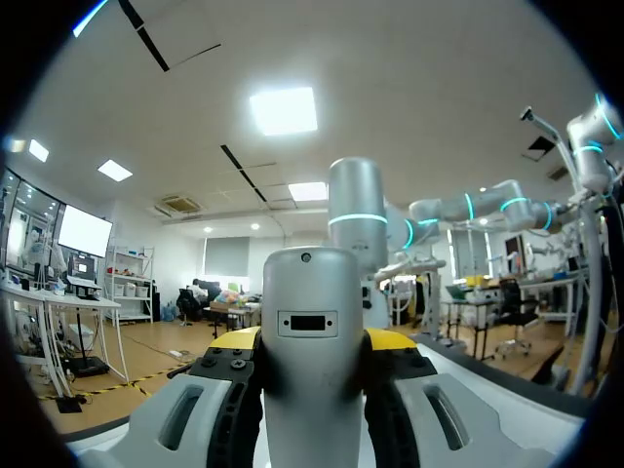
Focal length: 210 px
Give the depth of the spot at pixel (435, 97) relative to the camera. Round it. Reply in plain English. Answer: 1.4 m, roughly.
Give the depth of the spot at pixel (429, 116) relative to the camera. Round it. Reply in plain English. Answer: 1.7 m, roughly.
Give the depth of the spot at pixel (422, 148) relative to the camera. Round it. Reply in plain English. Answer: 2.3 m, roughly.
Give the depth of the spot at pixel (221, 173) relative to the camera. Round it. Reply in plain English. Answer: 2.8 m, roughly.
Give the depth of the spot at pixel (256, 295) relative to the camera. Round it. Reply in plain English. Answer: 5.0 m, roughly.
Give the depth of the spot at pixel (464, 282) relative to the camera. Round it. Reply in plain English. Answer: 4.0 m, roughly.
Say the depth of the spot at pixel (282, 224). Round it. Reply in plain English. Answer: Roughly 4.9 m from the viewpoint.
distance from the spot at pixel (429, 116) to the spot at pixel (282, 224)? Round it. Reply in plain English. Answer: It comes to 3.9 m.
